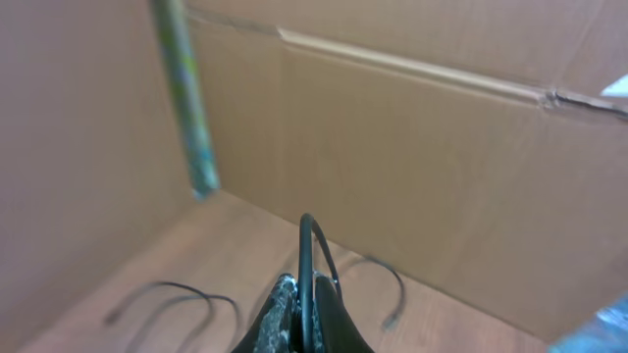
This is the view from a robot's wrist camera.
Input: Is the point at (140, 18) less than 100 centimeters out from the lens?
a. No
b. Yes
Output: b.
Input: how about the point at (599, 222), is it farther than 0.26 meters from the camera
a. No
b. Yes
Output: b.
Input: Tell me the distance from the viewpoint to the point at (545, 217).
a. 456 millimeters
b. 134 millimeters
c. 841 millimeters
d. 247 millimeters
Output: a.
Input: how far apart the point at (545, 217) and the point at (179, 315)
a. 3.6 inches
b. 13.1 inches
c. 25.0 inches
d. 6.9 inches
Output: c.
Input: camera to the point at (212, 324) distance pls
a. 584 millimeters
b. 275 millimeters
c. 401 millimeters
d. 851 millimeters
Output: a.
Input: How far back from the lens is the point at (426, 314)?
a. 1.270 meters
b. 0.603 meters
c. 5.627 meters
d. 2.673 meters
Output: b.
